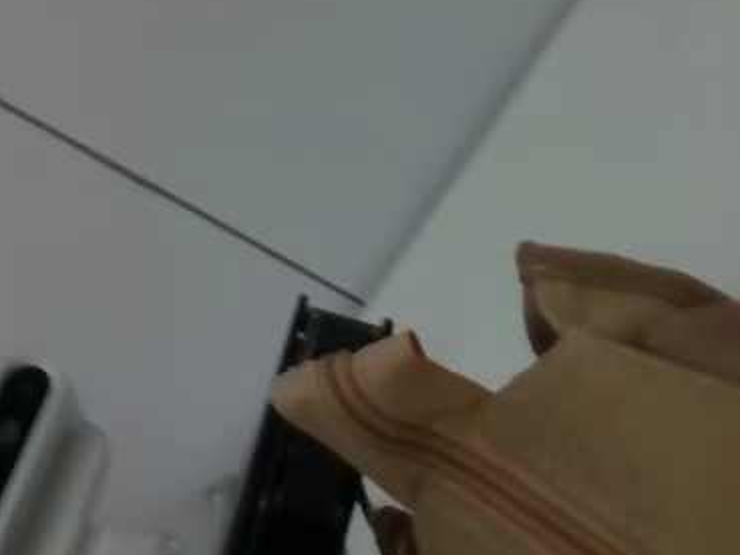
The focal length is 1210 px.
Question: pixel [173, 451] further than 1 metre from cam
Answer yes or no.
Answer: no

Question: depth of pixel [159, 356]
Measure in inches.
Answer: approx. 31.2 inches

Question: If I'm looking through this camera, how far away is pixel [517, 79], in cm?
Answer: approx. 80.5 centimetres

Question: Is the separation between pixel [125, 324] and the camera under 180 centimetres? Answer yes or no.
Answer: yes

